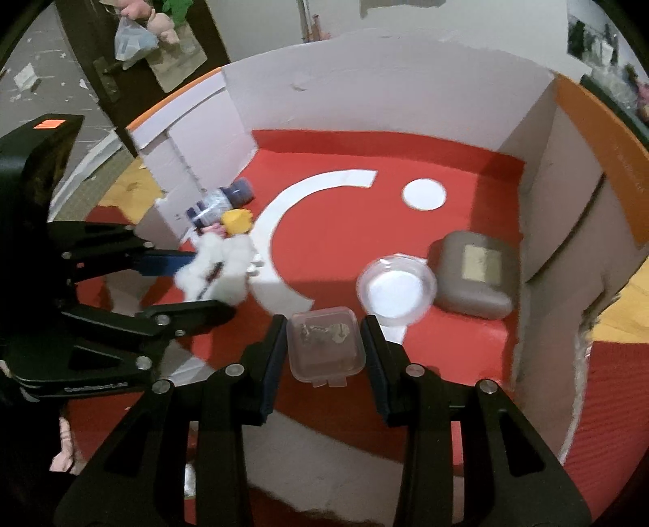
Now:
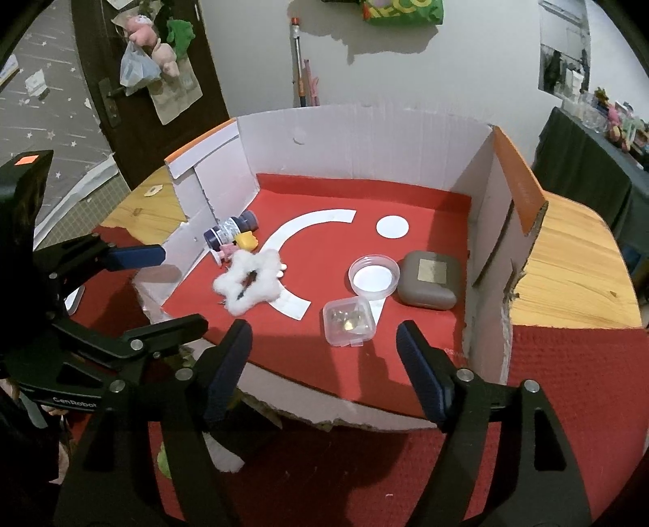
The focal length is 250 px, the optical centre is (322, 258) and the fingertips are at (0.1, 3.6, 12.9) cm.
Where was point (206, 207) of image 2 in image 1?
[188, 177]
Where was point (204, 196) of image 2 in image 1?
[184, 164]
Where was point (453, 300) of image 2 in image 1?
[507, 308]
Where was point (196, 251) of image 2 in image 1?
[179, 231]
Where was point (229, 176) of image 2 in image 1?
[220, 138]
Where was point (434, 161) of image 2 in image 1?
[478, 113]
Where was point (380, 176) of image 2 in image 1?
[408, 128]
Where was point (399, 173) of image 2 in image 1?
[433, 125]
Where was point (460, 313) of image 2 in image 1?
[512, 325]
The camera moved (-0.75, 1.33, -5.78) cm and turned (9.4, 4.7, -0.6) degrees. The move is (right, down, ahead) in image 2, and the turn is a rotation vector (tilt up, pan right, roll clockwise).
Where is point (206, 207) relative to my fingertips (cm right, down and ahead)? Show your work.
Match in image 1: (188, 177)
Lens distortion: too large to triangulate
Depth by eye ≈ 25.0 cm
Right of the camera ≈ -12.8 cm
Down from the camera ≈ -5.6 cm
From the fingertips = (right, down, depth) - fingertips = (-12.8, -5.6, 25.0) - (0.1, 3.6, 12.9) = (-12.9, -9.2, 12.1) cm
Between the fingers? no
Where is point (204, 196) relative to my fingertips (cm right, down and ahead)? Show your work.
Match in image 1: (184, 164)
Lens distortion: too large to triangulate
Depth by eye ≈ 24.3 cm
Right of the camera ≈ -12.7 cm
Down from the camera ≈ -6.6 cm
From the fingertips = (right, down, depth) - fingertips = (-12.7, -6.6, 24.3) - (0.1, 3.6, 12.9) = (-12.8, -10.2, 11.4) cm
Between the fingers? no
